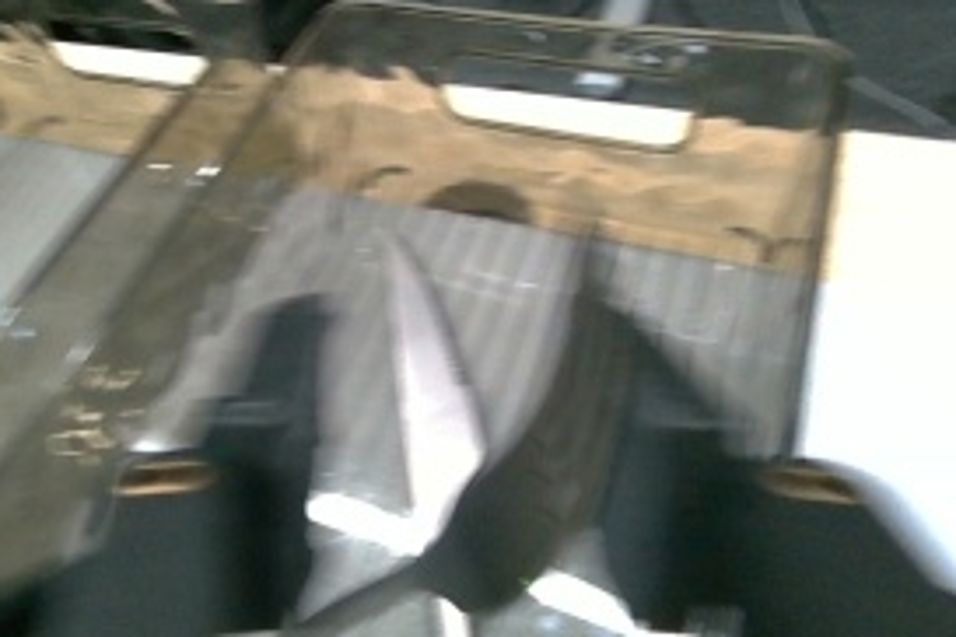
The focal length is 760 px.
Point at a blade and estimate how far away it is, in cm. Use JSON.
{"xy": [435, 400], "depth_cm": 24.2}
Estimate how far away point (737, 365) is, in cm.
23.1
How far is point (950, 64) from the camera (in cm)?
115.2
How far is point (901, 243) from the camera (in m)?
0.24
